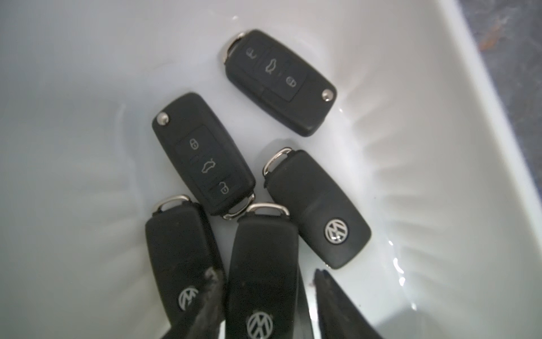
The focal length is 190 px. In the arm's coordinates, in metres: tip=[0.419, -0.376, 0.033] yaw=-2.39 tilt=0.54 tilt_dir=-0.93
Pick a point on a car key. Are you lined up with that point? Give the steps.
Car key: at (261, 257)
Where the gripper would land: (269, 278)
Offset right in the image: about -0.004 m
Offset up in the image: about 0.012 m
Image right, in the arm's axes = (cos(yaw), sin(yaw)) = (cos(-2.39), sin(-2.39)) = (-0.731, -0.683)
Image up, in the arm's axes = (-sin(yaw), cos(yaw)) = (0.683, -0.731)
Move = offset right * image right + offset up * image up = -0.004 * (-0.731, -0.683) + 0.012 * (0.683, -0.731) = (0.011, -0.006) m
New position = tip + move = (0.419, -0.376) + (0.011, -0.006) = (0.430, -0.382) m
Distance to move = sqrt(0.011^2 + (-0.006)^2) = 0.013 m
Lined up (within 0.02 m)? 0.013 < 0.02, so yes
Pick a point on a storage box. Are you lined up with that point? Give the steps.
Storage box: at (470, 124)
Where the gripper would land: (269, 278)
Offset right in the image: about 0.066 m
Offset up in the image: about 0.064 m
Image right, in the arm's axes = (cos(yaw), sin(yaw)) = (cos(-2.39), sin(-2.39)) = (-0.731, -0.683)
Image up, in the arm's axes = (-sin(yaw), cos(yaw)) = (0.683, -0.731)
Move = offset right * image right + offset up * image up = 0.066 * (-0.731, -0.683) + 0.064 * (0.683, -0.731) = (-0.005, -0.092) m
New position = tip + move = (0.419, -0.376) + (-0.005, -0.092) = (0.414, -0.468) m
Distance to move = sqrt((-0.005)^2 + (-0.092)^2) = 0.092 m
Lined up (within 0.02 m)? 0.092 >= 0.02, so no
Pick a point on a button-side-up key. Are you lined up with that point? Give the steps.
Button-side-up key: at (202, 152)
Where the gripper would land: (269, 278)
Offset right in the image: about -0.035 m
Offset up in the image: about 0.060 m
Image right, in the arm's axes = (cos(yaw), sin(yaw)) = (cos(-2.39), sin(-2.39)) = (-0.731, -0.683)
Image up, in the arm's axes = (-sin(yaw), cos(yaw)) = (0.683, -0.731)
Move = offset right * image right + offset up * image up = -0.035 * (-0.731, -0.683) + 0.060 * (0.683, -0.731) = (0.067, -0.020) m
New position = tip + move = (0.419, -0.376) + (0.067, -0.020) = (0.486, -0.396) m
Distance to move = sqrt(0.067^2 + (-0.020)^2) = 0.070 m
Lined up (within 0.02 m)? 0.070 >= 0.02, so no
